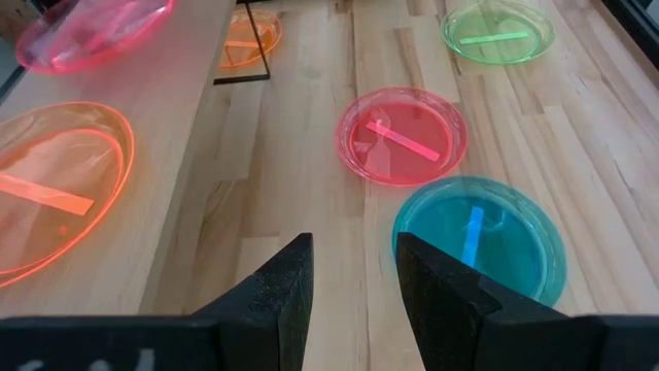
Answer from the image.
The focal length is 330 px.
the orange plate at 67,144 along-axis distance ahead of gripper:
6.3in
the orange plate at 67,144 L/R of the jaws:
Left
